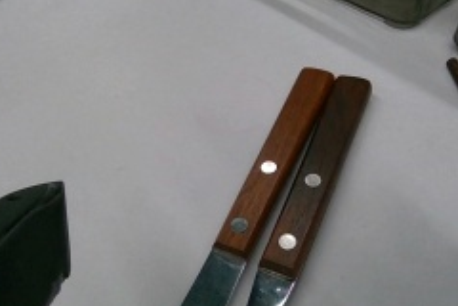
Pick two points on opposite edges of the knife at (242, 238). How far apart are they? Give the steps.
Actual size: about 1.2 cm
Opposite edges: (223, 228), (255, 245)
Apparent size = sqrt((255 - 223)^2 + (245 - 228)^2) = 36 px
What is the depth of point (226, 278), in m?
0.135
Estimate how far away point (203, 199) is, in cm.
16.2
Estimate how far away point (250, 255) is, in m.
0.142
